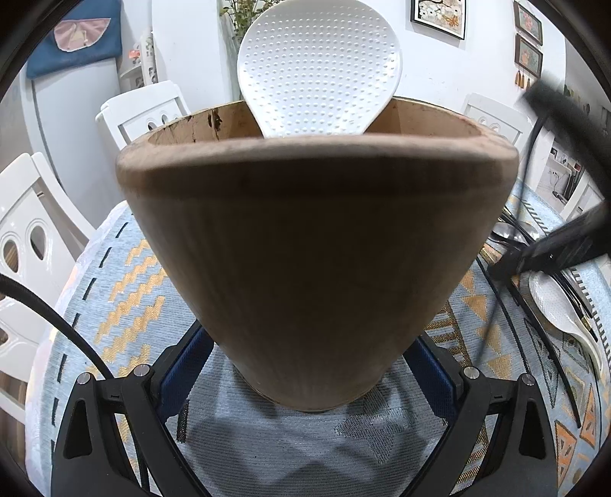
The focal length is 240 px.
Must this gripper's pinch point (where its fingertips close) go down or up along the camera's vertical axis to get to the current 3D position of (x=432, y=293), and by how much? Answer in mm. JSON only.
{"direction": "up", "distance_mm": 27}

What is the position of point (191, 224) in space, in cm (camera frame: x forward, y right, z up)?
(3.1, -1.6, 0.4)

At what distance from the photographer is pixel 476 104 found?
1.848 feet

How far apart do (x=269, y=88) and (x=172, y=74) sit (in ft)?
2.711

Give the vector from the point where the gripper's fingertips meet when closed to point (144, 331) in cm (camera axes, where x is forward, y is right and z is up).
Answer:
(0.0, -11.1, -1.8)

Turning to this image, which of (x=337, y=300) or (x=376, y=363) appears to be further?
(x=376, y=363)

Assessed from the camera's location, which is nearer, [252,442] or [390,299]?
[390,299]

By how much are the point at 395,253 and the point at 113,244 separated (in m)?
0.262

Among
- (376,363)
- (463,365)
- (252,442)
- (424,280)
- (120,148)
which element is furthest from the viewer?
(120,148)

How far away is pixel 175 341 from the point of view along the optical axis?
12.8 cm

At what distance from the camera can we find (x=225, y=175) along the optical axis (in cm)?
2.6

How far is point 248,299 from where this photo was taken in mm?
40

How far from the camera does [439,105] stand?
76.3 cm

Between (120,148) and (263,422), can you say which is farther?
(120,148)

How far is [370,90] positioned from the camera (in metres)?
0.072

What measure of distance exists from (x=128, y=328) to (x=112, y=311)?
2.7 centimetres

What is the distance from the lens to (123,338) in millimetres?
124

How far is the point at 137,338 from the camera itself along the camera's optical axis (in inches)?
4.96

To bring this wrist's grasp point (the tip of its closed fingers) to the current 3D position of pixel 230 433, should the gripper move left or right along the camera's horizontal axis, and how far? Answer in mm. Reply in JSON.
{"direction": "left", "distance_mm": 37}

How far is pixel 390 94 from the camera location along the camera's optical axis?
70 millimetres

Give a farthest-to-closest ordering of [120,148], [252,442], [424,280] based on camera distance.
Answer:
[120,148] → [252,442] → [424,280]

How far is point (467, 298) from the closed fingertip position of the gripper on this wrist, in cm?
12.8

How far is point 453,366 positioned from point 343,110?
10.5 centimetres

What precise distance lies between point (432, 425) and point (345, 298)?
12.0cm

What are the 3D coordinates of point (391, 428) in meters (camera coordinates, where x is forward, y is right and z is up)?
(0.093, 0.047, -0.091)

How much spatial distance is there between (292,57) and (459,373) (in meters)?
0.140

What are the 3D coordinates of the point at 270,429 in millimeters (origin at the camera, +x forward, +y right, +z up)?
(96, -17, -89)
